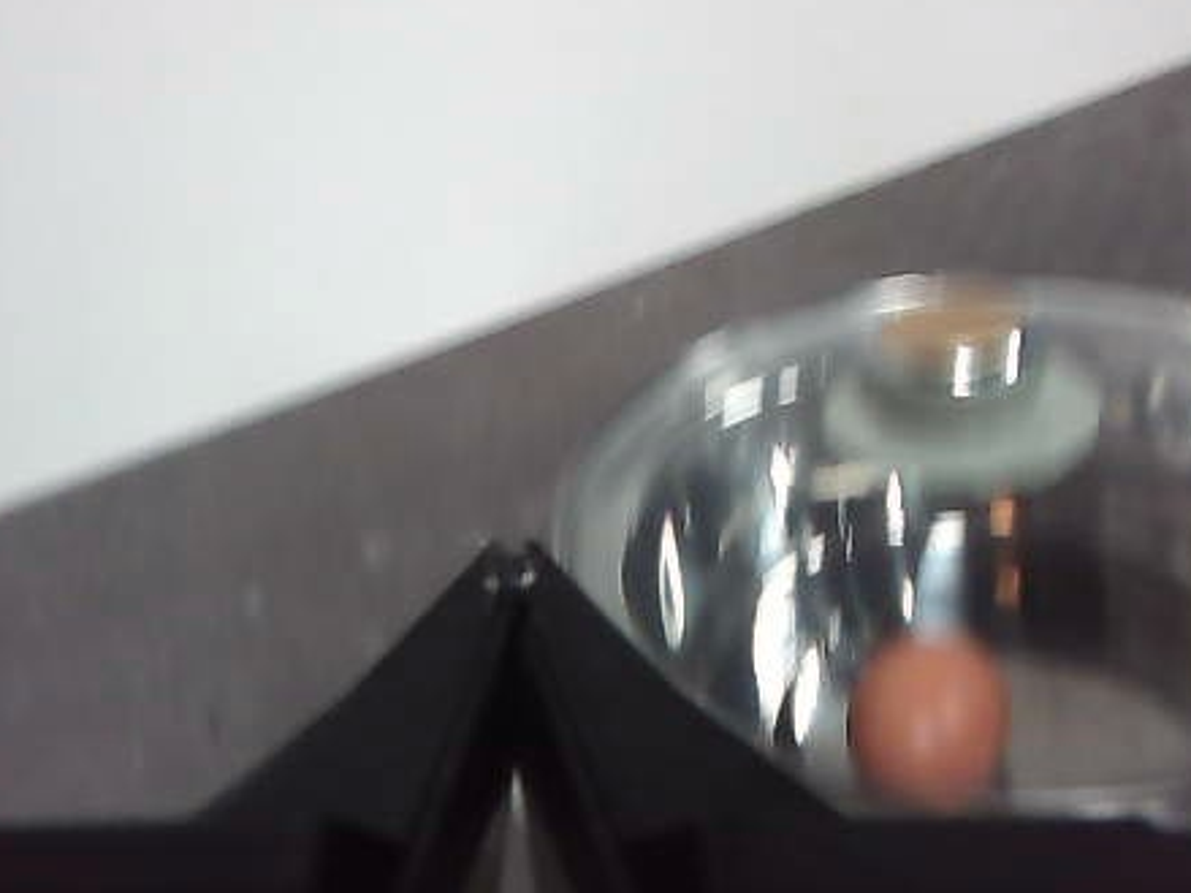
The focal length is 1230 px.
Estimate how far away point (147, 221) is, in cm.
72.2
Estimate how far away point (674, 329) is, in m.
0.739
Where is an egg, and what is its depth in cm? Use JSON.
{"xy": [929, 726], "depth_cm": 33.7}
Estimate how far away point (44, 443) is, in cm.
75.8
